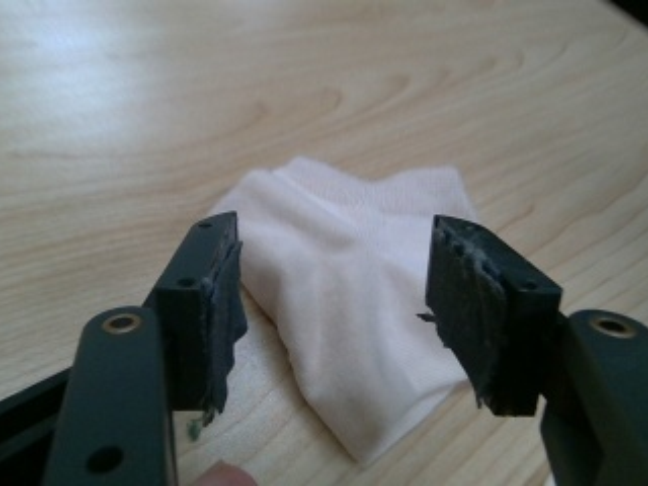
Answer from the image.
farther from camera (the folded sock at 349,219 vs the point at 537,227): The point at 537,227
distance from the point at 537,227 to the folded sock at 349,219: 96 mm
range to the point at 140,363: 59 mm
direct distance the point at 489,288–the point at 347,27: 219 mm
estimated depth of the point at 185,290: 70 mm
